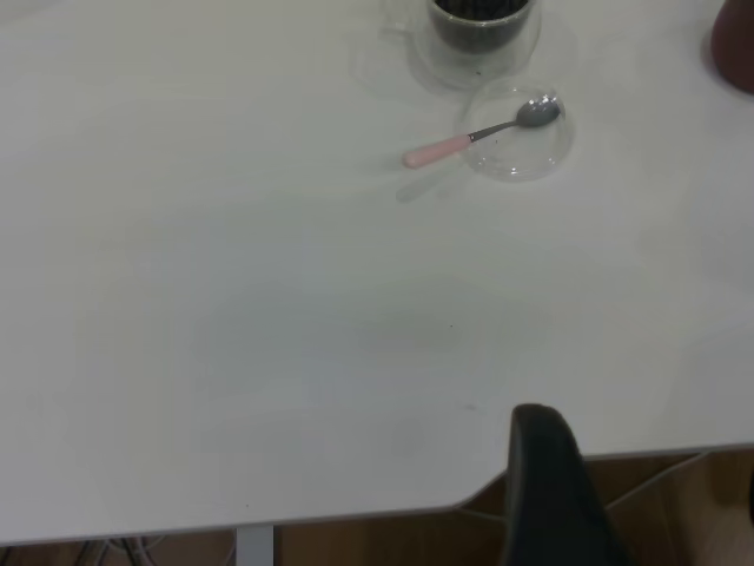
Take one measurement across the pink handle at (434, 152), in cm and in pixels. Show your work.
Real span ~ 5.4 cm
Opposite edges: (403, 163), (470, 141)
Span in the image = sqrt((470 - 403)**2 + (163 - 141)**2) = 71 px
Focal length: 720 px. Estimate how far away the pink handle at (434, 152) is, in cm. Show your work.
Depth = focal length * real span / span in the image = 720 * 5.4 / 71 = 54.8 cm
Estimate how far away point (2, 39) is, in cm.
62.2
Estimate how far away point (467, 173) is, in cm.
55.0
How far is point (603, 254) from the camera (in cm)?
51.7
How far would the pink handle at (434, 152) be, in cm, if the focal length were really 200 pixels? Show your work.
Depth = focal length * real span / span in the image = 200 * 5.4 / 71 = 15.2 cm
